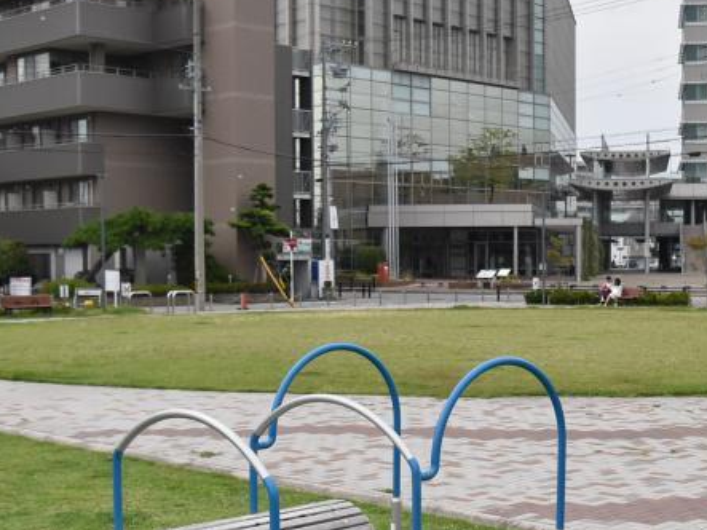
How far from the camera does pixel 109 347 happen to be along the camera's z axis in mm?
28328

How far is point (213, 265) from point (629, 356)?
4549 centimetres

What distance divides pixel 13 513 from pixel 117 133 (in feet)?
204

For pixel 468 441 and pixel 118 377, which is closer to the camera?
pixel 468 441

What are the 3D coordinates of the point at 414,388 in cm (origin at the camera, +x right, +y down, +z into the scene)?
(94, 192, 1882)

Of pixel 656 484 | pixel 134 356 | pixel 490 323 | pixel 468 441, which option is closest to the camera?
pixel 656 484

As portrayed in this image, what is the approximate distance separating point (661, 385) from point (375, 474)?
8411 millimetres

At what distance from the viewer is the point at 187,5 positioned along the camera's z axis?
7017cm

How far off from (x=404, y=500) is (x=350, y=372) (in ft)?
35.8

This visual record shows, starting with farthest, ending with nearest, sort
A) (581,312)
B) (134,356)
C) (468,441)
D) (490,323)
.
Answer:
(581,312)
(490,323)
(134,356)
(468,441)

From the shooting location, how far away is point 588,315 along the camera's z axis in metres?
40.5

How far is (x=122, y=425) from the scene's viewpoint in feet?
51.1

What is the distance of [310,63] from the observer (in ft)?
261

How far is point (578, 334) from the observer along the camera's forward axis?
3053 cm

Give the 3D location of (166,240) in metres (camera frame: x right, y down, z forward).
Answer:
(-9.46, -1.21, 63.77)

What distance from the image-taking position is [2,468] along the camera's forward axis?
1221 centimetres

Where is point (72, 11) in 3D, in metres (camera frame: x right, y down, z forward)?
(-15.00, -13.55, 68.55)

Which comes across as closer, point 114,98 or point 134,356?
point 134,356

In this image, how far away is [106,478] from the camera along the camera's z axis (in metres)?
11.6

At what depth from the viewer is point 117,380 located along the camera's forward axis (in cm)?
2116

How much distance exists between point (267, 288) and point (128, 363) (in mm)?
38915

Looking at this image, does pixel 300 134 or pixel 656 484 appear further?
pixel 300 134

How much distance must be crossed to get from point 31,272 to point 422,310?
32969mm
